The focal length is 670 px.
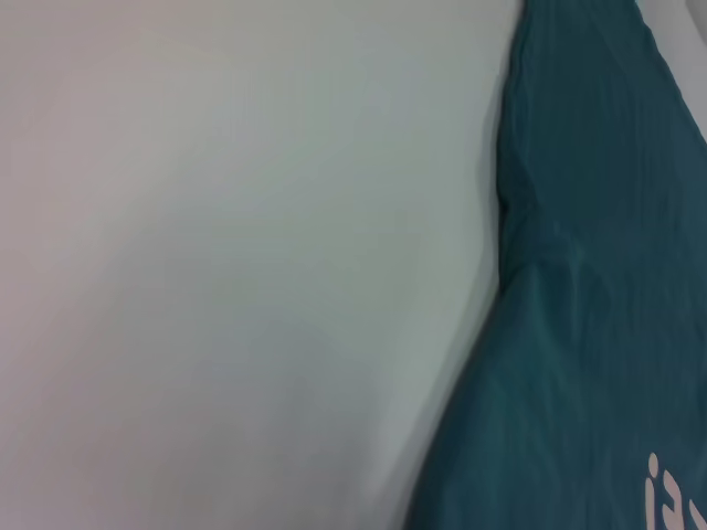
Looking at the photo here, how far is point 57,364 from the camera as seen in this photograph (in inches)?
5.46

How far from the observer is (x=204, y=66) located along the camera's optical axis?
0.632 feet

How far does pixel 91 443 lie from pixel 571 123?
1.167 feet

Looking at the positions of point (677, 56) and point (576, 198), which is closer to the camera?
point (576, 198)

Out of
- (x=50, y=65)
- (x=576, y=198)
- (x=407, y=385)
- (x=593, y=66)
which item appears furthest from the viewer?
(x=593, y=66)

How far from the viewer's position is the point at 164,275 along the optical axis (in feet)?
0.537

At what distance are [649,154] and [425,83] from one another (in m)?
0.316

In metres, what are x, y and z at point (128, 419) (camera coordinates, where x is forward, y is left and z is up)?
(0.147, 0.047, -0.033)

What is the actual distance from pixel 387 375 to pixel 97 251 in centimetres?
10.5

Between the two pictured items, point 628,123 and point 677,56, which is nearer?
point 628,123

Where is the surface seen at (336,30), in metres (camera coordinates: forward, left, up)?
(0.250, 0.004, 0.088)

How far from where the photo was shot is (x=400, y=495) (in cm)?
21.0

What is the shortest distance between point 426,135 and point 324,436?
144 mm

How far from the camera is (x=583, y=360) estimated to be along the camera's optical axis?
321mm

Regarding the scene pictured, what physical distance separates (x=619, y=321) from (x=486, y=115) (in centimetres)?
14.7

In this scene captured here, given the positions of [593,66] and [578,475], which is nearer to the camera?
[578,475]

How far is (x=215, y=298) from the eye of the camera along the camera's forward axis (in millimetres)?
174

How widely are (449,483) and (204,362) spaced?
0.097 m

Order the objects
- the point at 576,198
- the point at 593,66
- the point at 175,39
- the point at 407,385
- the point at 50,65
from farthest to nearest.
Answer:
1. the point at 593,66
2. the point at 576,198
3. the point at 407,385
4. the point at 175,39
5. the point at 50,65

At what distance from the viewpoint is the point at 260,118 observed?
20.5 cm

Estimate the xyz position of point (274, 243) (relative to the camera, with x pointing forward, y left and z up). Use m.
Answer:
(0.196, 0.021, 0.007)

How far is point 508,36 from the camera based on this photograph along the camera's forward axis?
15.04 inches

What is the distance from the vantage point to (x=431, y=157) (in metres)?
0.279
